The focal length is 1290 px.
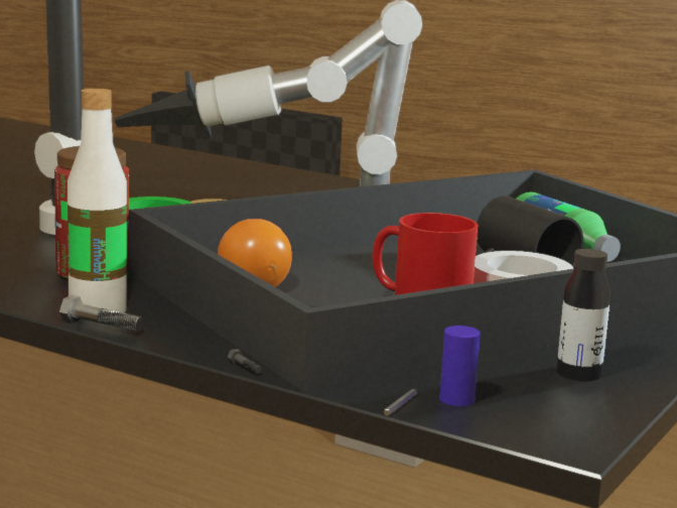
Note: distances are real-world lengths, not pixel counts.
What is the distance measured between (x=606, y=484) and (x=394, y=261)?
0.577 meters

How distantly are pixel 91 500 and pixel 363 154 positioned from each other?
1442 mm

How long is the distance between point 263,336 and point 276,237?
0.200 m

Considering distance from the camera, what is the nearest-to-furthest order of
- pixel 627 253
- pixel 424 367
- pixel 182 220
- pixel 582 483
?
pixel 582 483
pixel 424 367
pixel 182 220
pixel 627 253

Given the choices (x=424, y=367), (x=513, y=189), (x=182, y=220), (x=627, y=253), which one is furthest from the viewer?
(x=513, y=189)

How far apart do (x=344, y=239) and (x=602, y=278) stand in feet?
1.589

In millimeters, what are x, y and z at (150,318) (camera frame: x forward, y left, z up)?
(1338, 195, -66)

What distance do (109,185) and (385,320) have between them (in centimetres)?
32.0

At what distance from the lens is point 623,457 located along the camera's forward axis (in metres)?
1.069

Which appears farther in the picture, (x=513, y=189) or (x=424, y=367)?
(x=513, y=189)

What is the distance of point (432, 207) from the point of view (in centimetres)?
168.6

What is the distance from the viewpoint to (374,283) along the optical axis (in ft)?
4.856

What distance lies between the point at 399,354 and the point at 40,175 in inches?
35.78

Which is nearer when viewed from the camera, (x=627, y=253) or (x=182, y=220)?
(x=182, y=220)

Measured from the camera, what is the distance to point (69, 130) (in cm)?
159.2

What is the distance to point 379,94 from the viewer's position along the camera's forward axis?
1.726 m

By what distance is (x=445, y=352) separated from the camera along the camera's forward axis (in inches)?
45.09

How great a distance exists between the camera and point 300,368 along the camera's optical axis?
116.4cm

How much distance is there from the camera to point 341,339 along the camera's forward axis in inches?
46.11

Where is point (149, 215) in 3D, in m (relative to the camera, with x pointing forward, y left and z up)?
(1.471, 0.216, 0.044)

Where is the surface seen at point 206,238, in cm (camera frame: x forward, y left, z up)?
(151.8, 15.6, 1.8)

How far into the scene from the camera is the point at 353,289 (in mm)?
1454
